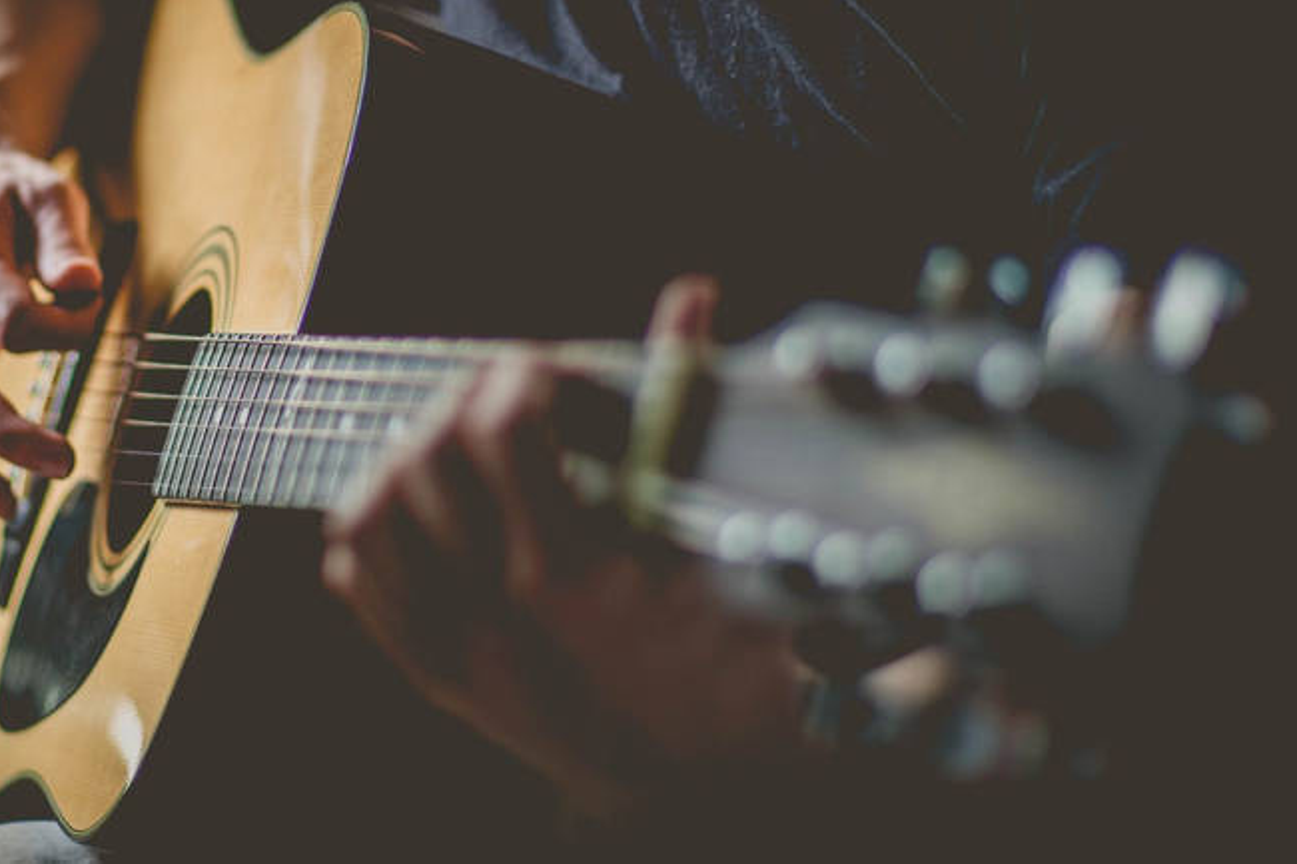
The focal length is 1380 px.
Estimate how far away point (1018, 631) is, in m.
0.352
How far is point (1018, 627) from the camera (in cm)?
35.2
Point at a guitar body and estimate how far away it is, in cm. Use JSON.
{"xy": [290, 246], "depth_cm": 65.1}
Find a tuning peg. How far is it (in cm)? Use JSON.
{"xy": [1192, 308], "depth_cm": 33.1}
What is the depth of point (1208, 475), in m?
0.338
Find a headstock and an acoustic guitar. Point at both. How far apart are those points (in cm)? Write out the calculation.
Headstock: at (952, 457), depth ~ 36.7 cm
Acoustic guitar: at (416, 268), depth ~ 64.1 cm
Offset across the image ~ 16.7 cm
Depth offset = 64.1 - 36.7 = 27.4 cm
Total distance = sqrt(offset across the image**2 + depth offset**2) = sqrt(16.7**2 + 27.4**2) = 32.1 cm
